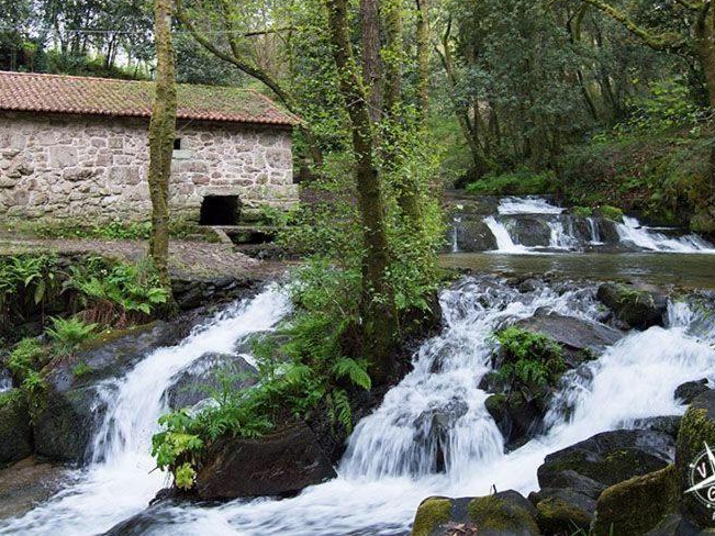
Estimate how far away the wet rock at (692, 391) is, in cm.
575.8
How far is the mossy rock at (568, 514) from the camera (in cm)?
392.4
